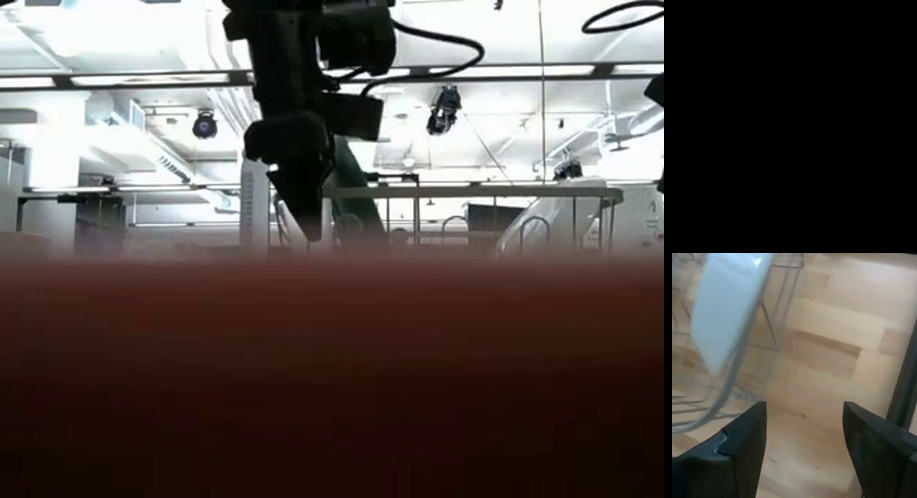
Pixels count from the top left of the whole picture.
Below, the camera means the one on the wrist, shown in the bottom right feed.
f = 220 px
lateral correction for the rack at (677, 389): left
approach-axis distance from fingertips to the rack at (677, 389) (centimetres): 17
